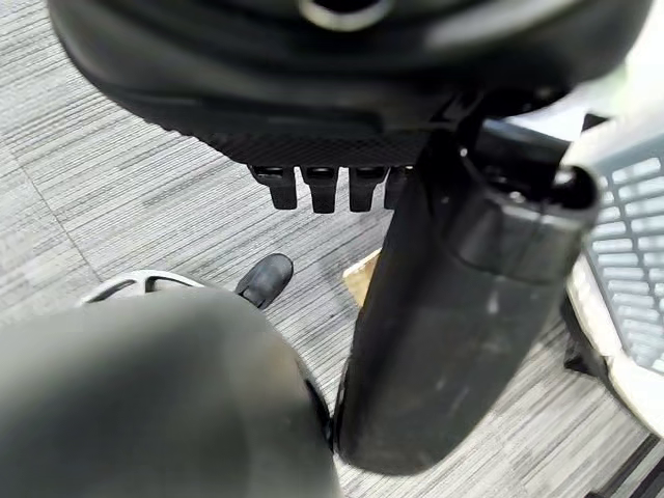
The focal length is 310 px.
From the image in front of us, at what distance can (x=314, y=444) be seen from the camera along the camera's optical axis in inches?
3.48

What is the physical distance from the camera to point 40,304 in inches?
20.75

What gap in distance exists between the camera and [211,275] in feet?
1.905

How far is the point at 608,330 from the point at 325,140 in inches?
14.50

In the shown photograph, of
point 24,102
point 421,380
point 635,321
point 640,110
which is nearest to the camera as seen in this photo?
point 421,380

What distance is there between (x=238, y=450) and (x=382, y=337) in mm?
41

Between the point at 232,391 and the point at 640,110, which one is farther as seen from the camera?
the point at 640,110

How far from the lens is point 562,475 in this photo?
0.753 metres

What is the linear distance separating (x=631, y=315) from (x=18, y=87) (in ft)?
3.016

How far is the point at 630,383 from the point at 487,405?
0.392 meters

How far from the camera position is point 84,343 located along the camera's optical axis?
0.251ft

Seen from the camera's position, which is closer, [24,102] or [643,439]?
[24,102]

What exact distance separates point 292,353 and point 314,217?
0.526m

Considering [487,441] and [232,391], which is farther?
[487,441]

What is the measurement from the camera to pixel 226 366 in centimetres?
8.3

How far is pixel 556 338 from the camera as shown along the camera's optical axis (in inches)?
29.64

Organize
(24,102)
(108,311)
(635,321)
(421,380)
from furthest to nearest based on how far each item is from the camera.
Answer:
(24,102), (635,321), (108,311), (421,380)

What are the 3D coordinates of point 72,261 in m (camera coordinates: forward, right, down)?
(0.536, -0.468, 0.001)

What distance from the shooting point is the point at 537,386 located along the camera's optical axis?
2.428 ft

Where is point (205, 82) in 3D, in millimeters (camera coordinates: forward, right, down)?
(47, -21, -27)

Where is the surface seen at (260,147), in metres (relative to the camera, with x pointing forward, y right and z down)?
(0.082, -0.022, -0.029)

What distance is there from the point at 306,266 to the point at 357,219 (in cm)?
14.0

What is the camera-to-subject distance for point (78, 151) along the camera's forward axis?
0.540 metres
